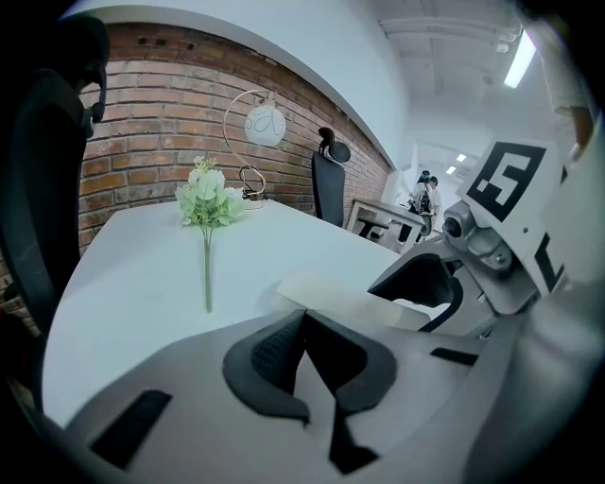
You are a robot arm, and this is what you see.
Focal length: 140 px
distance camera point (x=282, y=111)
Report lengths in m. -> 0.568 m.
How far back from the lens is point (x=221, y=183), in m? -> 0.279 m.
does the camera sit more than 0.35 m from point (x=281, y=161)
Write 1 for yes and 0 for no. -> 1
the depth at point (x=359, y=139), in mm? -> 1152 mm.
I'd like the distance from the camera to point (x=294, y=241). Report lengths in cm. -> 29.0 cm.
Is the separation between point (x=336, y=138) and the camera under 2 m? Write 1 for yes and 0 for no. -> 1
